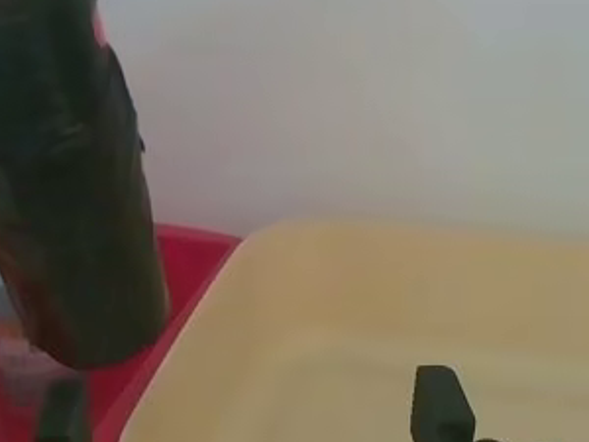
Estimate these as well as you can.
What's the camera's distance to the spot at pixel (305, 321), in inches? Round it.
17 inches
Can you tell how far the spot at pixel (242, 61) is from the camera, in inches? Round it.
17 inches
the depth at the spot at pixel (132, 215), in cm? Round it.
19 centimetres
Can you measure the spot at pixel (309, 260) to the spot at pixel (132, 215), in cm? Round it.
24 centimetres
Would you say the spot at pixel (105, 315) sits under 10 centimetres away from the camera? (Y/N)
N
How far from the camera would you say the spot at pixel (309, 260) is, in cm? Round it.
43 centimetres
